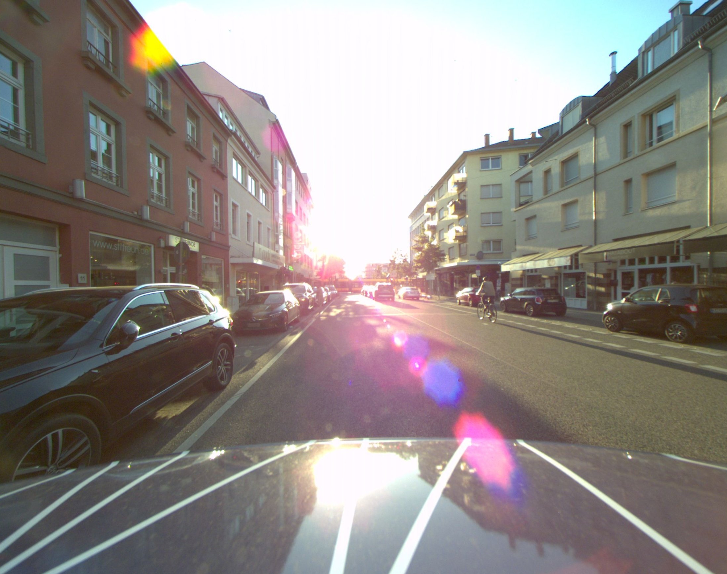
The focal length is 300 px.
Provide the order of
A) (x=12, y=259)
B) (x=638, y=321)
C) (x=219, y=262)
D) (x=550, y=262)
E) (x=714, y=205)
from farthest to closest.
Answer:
(x=550, y=262) > (x=219, y=262) > (x=714, y=205) > (x=638, y=321) > (x=12, y=259)

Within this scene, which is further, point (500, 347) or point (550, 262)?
point (550, 262)

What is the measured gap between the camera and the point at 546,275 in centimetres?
2041

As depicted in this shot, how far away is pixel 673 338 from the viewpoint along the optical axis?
7958 millimetres

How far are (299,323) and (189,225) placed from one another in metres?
6.09

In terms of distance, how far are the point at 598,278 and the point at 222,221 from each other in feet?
66.0

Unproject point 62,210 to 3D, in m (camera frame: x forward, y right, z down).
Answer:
(7.01, -6.95, -1.75)

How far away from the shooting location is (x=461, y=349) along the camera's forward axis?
7.38 m

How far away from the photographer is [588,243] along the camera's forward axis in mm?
16648

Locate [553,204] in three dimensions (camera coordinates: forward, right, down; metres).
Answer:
(19.56, 12.40, -5.35)

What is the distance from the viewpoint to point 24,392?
2.12m

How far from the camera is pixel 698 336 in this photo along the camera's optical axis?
7.41 metres

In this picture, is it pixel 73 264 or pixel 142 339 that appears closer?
pixel 142 339

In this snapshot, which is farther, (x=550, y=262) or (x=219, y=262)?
(x=550, y=262)

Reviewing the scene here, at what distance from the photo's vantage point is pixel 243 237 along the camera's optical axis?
18.8 metres

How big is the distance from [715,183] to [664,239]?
2538 millimetres

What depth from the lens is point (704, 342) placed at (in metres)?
8.45

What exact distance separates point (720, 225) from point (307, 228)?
42.2 meters

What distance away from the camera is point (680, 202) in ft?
39.2

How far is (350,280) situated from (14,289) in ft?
214

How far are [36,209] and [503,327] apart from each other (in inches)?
529

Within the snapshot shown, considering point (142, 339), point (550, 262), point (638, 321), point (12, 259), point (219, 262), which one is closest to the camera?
point (142, 339)

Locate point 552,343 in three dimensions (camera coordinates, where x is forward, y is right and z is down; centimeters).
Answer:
(824, 520, 157)
